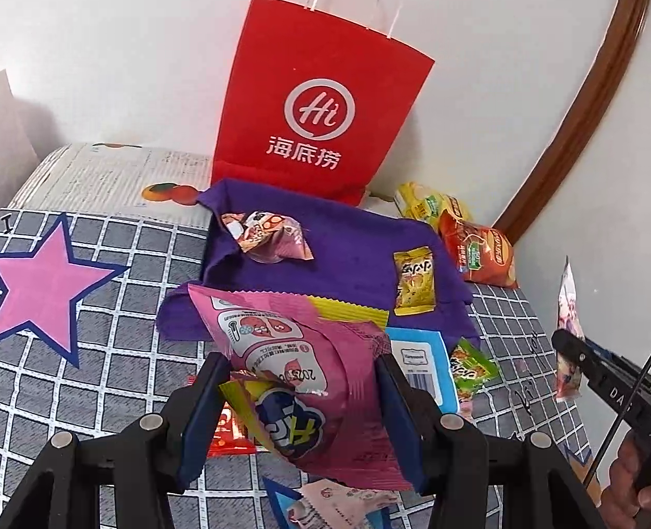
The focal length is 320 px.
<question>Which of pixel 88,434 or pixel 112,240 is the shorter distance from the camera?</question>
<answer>pixel 88,434</answer>
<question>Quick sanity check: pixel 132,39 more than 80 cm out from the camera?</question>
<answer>nope</answer>
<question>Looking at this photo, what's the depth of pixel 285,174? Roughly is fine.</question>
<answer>42 cm</answer>
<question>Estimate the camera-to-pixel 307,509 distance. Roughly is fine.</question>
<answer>18 cm</answer>
